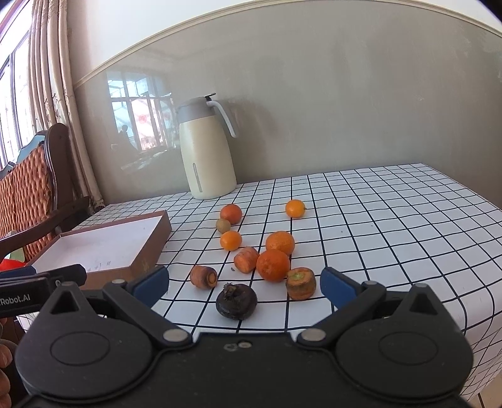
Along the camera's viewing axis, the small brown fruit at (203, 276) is 11in out.
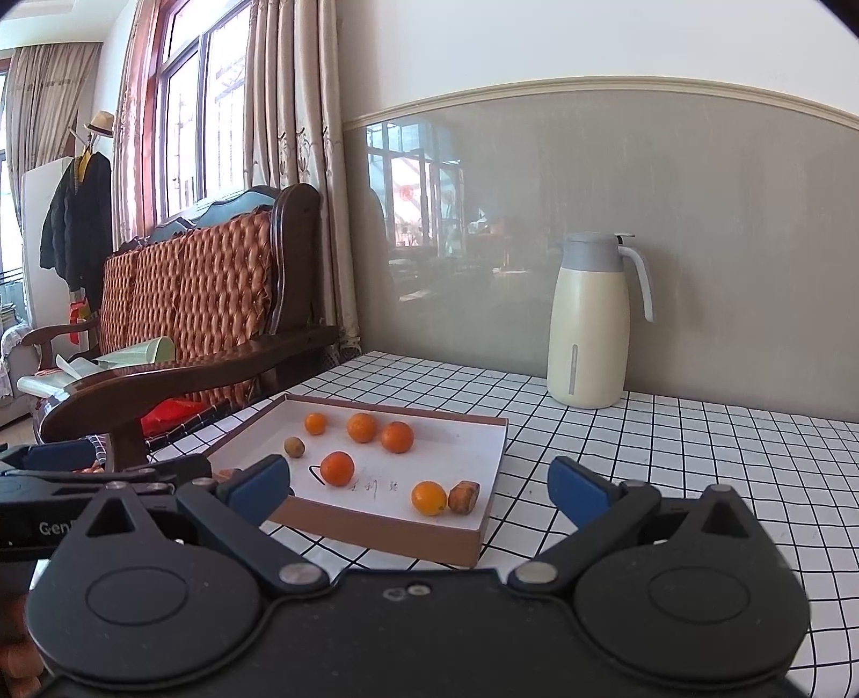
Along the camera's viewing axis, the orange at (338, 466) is 17in out.
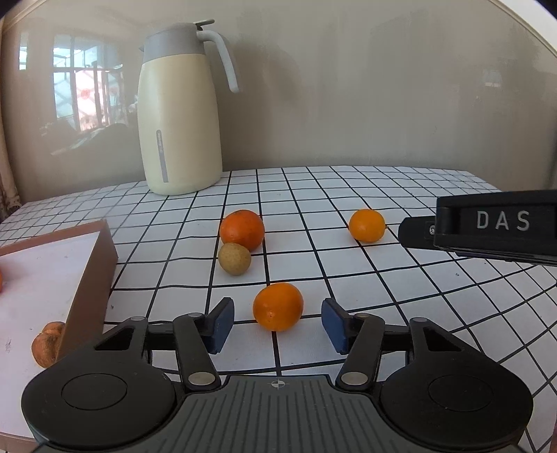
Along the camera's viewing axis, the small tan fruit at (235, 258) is 8in out.
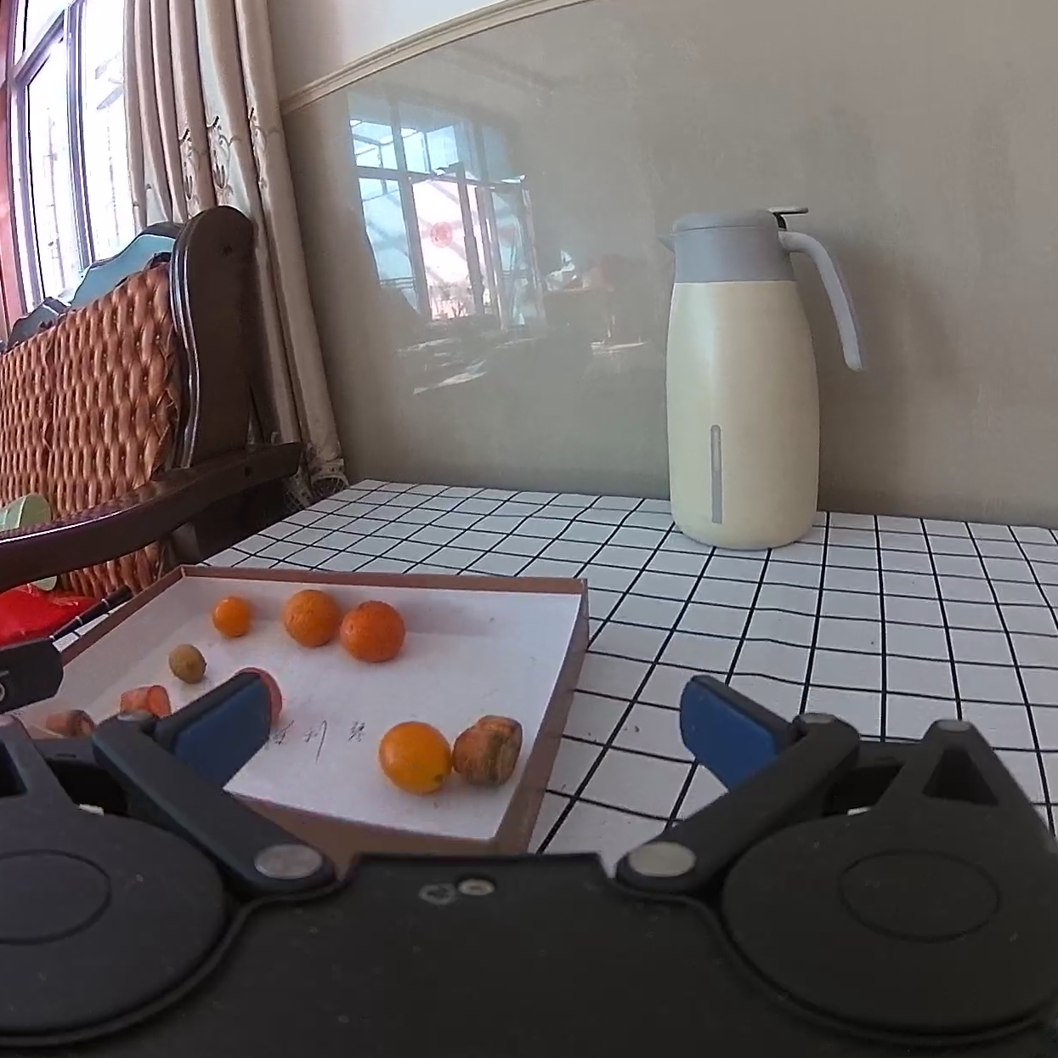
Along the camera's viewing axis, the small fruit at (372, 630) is 16in out.
